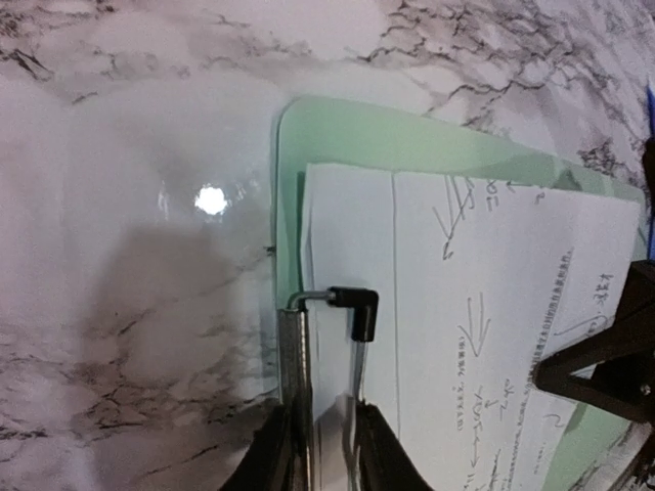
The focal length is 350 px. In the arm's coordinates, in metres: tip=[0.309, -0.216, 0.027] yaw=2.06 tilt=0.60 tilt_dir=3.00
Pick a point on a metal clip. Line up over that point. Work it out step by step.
Metal clip: pixel (325, 299)
Spot straight below the gripper: (317, 411)
Gap right in the picture ≈ 0.002 m
Gap up in the picture ≈ 0.035 m
Picture right, in the arm's axes = (cos(yaw), sin(yaw)) = (cos(2.06), sin(2.06)) = (-0.470, 0.883)
Picture up, in the arm's axes = (-sin(yaw), cos(yaw)) = (-0.883, -0.470)
Move = gap right × picture right + gap up × picture up = 0.002 × (-0.470, 0.883) + 0.035 × (-0.883, -0.470) = (-0.032, -0.015) m
Goal = tip + move = (0.309, -0.216) + (-0.032, -0.015) = (0.277, -0.231) m
Distance to move = √((-0.032)² + (-0.015)²) = 0.035 m
Lined up to begin with (within 0.02 m)? 0.035 ≥ 0.02, so no
